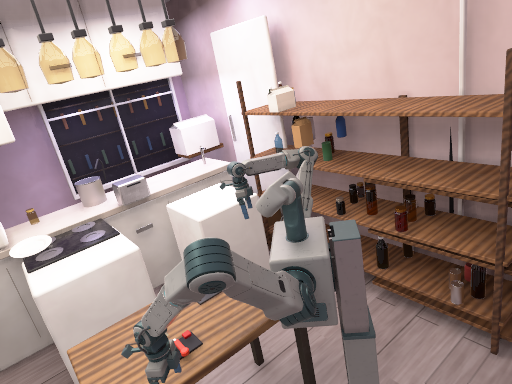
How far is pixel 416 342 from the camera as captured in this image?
233.6 cm

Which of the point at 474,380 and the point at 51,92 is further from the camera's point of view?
the point at 51,92

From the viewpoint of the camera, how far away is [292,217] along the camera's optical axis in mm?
1201

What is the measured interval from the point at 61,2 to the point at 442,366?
3.936 meters

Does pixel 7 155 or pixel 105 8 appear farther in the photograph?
pixel 7 155

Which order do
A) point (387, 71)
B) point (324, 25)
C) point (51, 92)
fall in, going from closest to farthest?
point (387, 71), point (324, 25), point (51, 92)

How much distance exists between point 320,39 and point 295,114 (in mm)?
718

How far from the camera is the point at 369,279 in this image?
9.915ft

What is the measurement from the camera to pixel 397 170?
7.811 feet

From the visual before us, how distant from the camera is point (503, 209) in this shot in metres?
1.812

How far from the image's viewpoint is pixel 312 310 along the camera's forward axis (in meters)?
1.015

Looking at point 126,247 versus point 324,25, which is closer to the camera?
point 126,247

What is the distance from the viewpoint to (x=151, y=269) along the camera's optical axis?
11.257ft

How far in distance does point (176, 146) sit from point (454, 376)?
137.08 inches

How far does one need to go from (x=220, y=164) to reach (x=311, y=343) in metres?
1.991

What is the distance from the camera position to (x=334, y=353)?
237.6 cm

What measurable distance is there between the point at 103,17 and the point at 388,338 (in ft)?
11.612

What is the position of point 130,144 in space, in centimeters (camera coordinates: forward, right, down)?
(458.2, -159.0, -60.2)

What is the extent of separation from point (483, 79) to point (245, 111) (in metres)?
1.809

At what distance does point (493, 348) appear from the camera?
2135 mm

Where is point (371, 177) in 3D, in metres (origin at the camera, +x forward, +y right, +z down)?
(2.392, 0.764, -0.096)

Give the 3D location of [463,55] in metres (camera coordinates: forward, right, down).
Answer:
(2.102, 1.206, -0.793)

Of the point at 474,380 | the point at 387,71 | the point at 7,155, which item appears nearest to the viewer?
the point at 474,380
